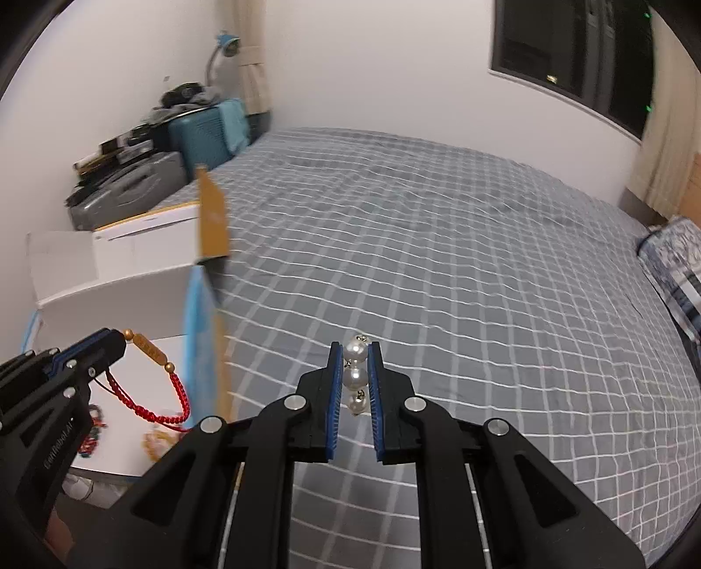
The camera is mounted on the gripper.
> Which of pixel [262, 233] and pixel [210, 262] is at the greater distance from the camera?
pixel [262, 233]
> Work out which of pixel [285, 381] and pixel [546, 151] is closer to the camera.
pixel [285, 381]
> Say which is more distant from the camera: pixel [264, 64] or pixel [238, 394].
pixel [264, 64]
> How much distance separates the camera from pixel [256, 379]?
29.6 centimetres
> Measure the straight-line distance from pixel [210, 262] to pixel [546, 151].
123.4 centimetres
